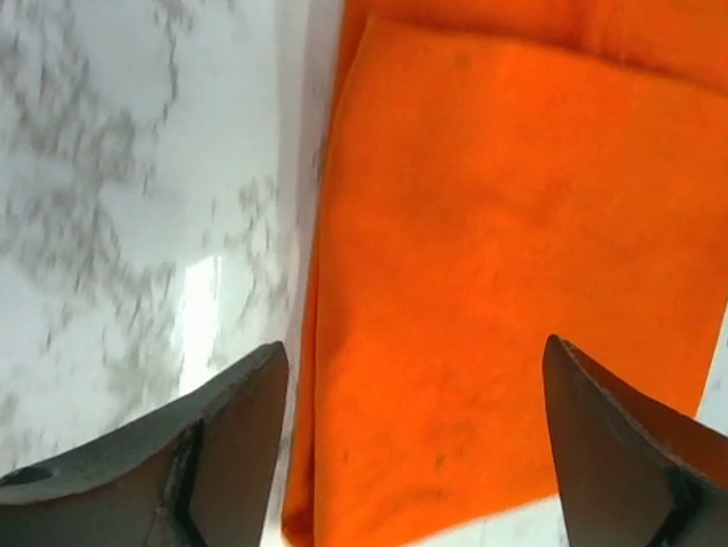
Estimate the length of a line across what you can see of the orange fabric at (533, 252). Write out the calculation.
Real size ≈ 18.3 cm
Opposite edges: (467, 520), (583, 56)
Size in the image = sqrt((583 - 467)^2 + (520 - 56)^2) = 478 px
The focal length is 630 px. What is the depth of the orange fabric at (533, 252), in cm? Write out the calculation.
Distance from the camera = focal length * real size / size in the image = 630 * 18.3 / 478 = 24.1 cm
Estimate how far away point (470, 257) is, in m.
0.222
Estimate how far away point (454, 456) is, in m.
0.239
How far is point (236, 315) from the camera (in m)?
0.193
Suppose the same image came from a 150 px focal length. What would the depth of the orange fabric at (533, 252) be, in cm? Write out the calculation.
Distance from the camera = focal length * real size / size in the image = 150 * 18.3 / 478 = 5.7 cm
